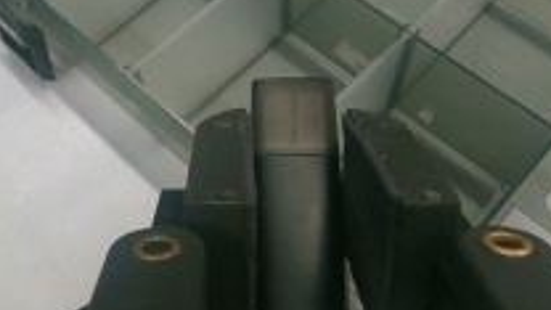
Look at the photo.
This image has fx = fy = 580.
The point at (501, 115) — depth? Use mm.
Somewhere near 159 mm.
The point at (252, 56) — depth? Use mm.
Somewhere near 206 mm.
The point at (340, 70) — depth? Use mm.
Somewhere near 203 mm.
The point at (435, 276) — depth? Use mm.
Somewhere near 78 mm.
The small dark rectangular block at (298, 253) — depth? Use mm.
Somewhere near 99 mm.
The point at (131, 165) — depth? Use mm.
Somewhere near 191 mm.
